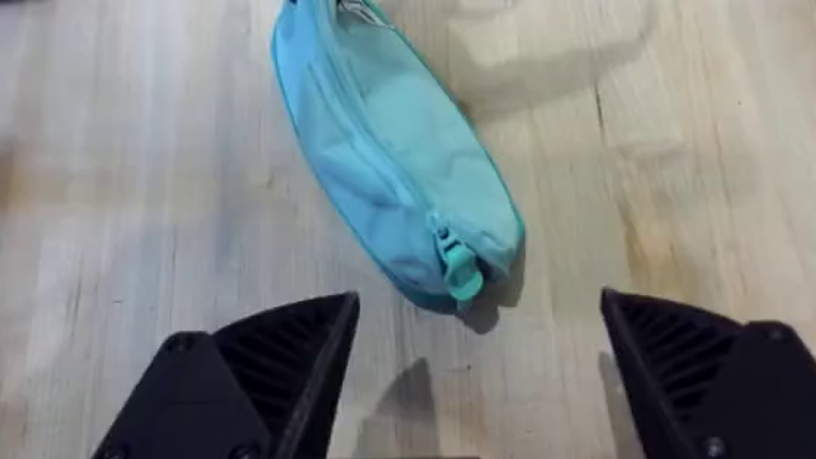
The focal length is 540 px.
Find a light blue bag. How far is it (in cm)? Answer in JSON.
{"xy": [402, 164], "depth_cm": 24.6}
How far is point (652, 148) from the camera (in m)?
0.325
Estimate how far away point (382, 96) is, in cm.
26.6
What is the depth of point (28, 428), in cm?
31.8
